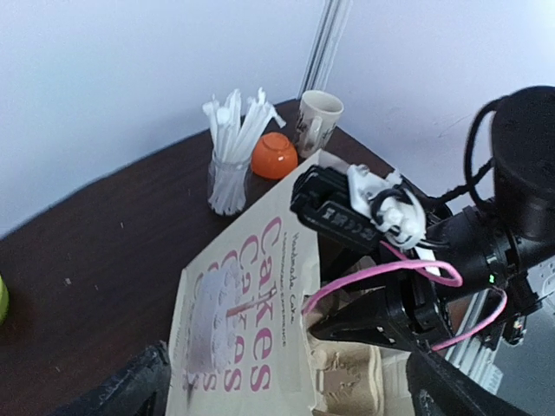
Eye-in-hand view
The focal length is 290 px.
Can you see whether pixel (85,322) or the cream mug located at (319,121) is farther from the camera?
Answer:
My answer is the cream mug located at (319,121).
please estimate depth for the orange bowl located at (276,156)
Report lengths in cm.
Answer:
Approximately 58.0 centimeters.
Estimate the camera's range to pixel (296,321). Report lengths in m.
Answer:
It's about 0.159 meters away.
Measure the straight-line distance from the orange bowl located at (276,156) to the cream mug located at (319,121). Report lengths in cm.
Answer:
Roughly 11.2 centimeters.
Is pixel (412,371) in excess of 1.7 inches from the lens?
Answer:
yes
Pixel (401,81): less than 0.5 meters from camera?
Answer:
no
